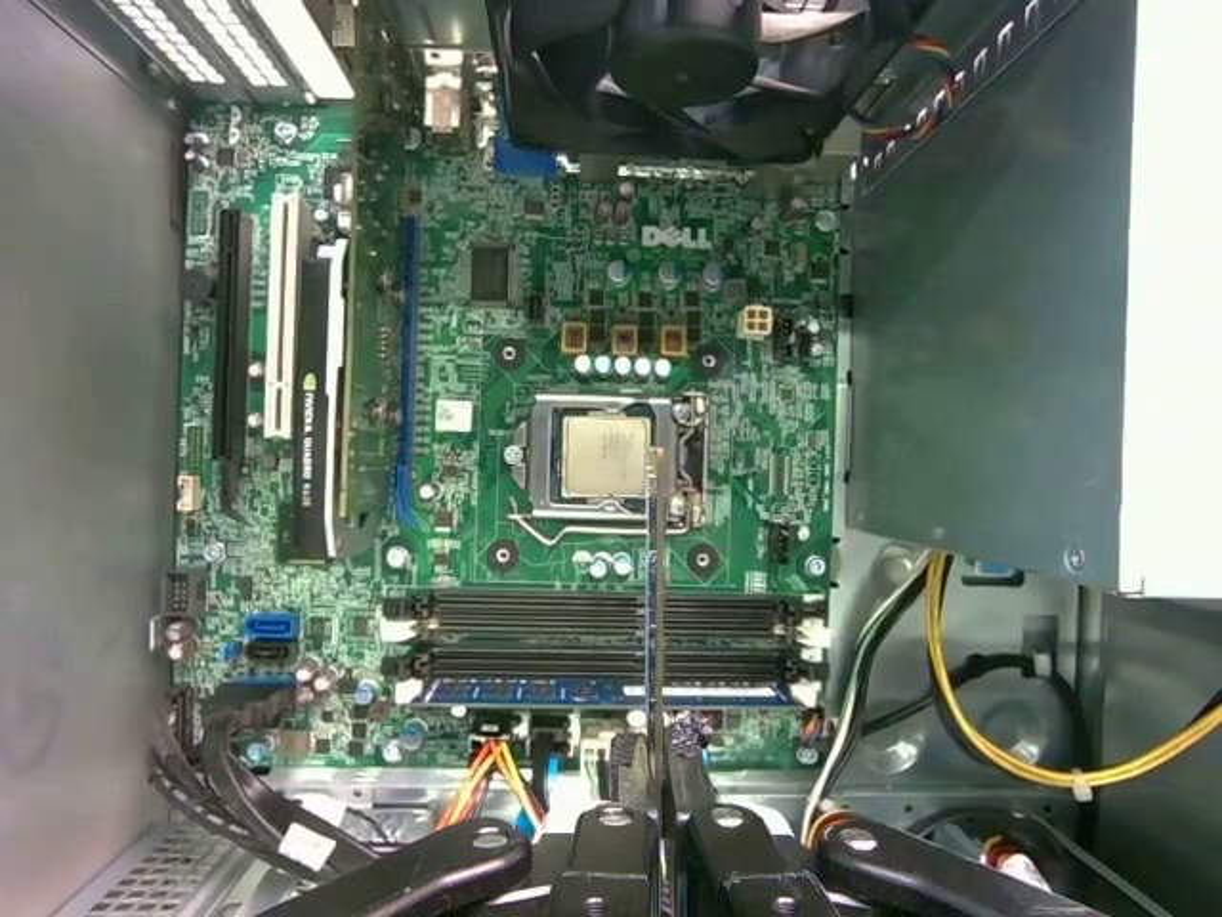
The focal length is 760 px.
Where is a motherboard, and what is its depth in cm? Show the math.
Position in the image: (451, 329)
Edges: (182, 383), (830, 413)
Apparent size = sqrt((830 - 182)**2 + (413 - 383)**2) = 649 px
Real size ~ 24.2 cm
Distance = focal length * real size / apparent size = 760 * 24.2 / 649 = 28.3 cm
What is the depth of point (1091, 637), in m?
0.302
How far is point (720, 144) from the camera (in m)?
0.233
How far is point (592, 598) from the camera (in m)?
0.282
